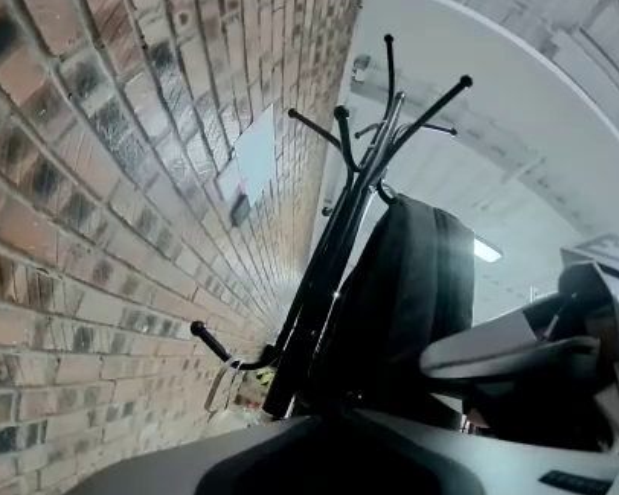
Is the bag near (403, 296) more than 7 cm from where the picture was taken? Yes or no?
yes
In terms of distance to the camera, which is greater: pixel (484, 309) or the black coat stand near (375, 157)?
pixel (484, 309)
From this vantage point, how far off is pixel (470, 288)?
17.9 cm
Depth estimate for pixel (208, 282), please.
71.7 cm
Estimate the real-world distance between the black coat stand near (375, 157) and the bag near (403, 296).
29.1 cm
